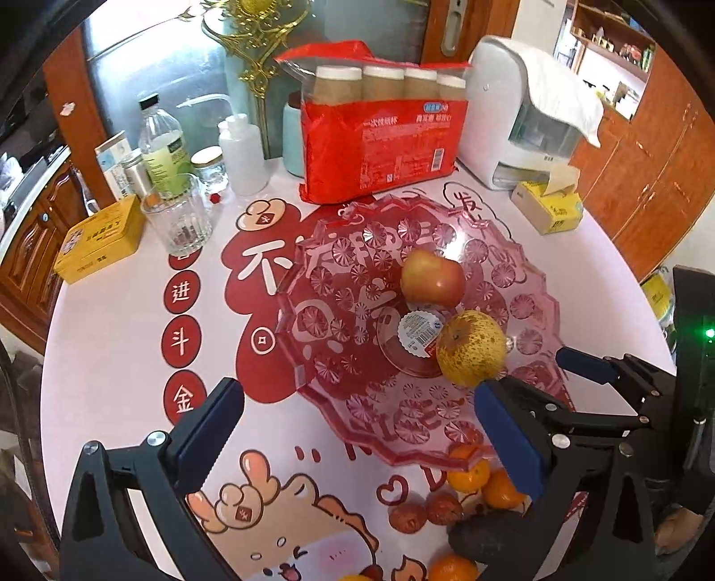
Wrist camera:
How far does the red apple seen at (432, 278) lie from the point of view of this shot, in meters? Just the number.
0.253
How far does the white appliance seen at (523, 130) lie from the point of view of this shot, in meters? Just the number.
0.324
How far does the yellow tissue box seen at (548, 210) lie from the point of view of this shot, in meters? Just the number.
0.365
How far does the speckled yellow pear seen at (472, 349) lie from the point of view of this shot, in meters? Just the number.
0.212
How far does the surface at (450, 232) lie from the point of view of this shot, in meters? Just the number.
0.302
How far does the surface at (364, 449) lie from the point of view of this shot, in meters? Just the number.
0.222
